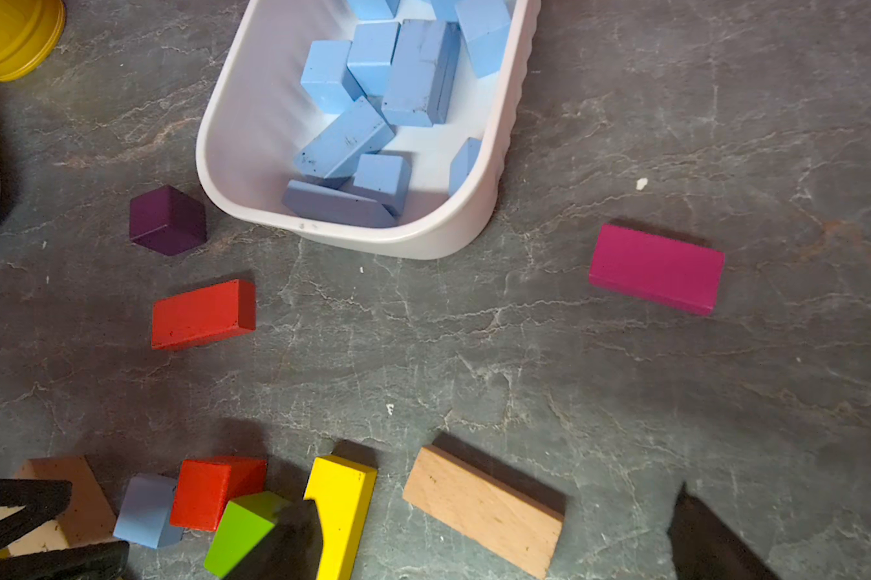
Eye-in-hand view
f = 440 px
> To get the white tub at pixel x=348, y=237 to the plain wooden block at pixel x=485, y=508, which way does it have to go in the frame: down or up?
down
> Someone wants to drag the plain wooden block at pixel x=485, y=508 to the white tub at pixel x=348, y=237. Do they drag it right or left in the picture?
left
